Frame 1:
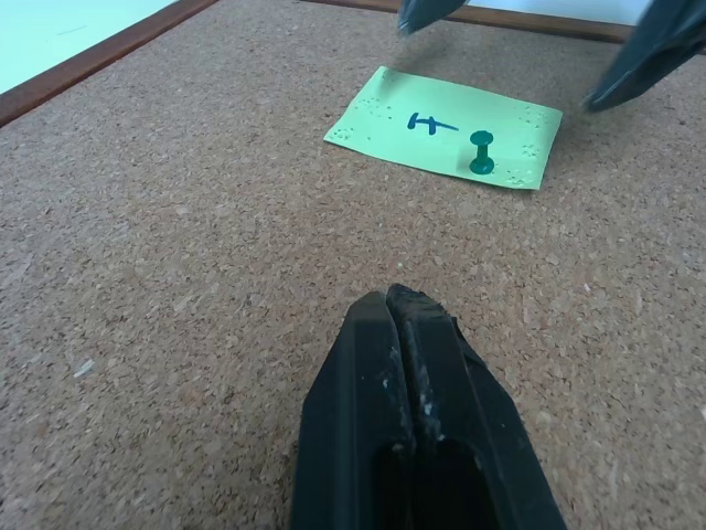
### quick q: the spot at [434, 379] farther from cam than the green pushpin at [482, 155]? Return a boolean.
False

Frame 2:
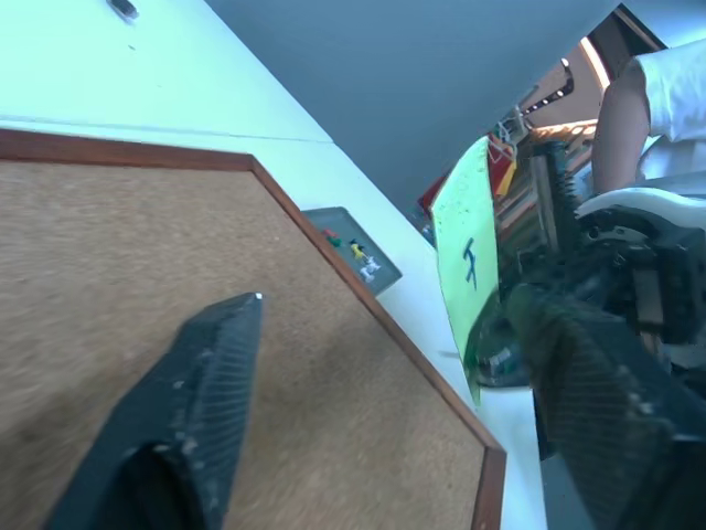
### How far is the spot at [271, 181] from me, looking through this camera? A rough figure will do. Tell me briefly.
Close to 34 cm.

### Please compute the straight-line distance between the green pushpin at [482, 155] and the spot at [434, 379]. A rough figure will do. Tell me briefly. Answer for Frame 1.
That's roughly 9 cm.

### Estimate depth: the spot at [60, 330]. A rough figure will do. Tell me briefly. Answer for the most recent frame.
Roughly 14 cm from the viewpoint.

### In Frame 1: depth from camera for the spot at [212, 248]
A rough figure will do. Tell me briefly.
12 cm.

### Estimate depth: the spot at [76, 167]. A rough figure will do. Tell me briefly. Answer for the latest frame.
It's about 20 cm away.

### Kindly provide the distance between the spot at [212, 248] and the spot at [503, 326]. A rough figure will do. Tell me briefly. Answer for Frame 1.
Close to 8 cm.

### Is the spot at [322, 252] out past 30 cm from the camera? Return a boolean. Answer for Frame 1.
False

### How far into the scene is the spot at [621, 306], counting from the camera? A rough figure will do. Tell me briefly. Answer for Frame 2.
It's 15 cm away.

